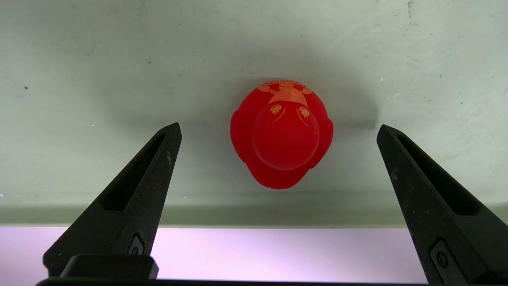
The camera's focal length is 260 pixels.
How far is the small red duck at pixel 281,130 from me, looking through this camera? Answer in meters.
0.089 meters
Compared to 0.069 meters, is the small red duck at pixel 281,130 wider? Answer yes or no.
No
